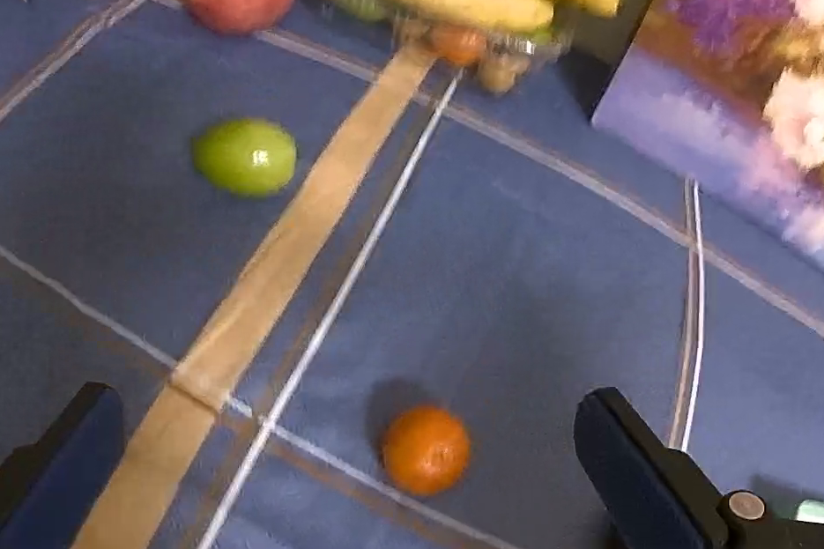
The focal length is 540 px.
Input: I'm wondering whether the green fruit near (245, 157) is less wide than 2.8 inches. (Y/N)
Output: Y.
Input: What's the z-distance of the orange near (426, 450) from the camera, in inches?
Output: 7.5
Input: Estimate how far from the lens the green fruit near (245, 157) is. Give it in inches.
Output: 9.9
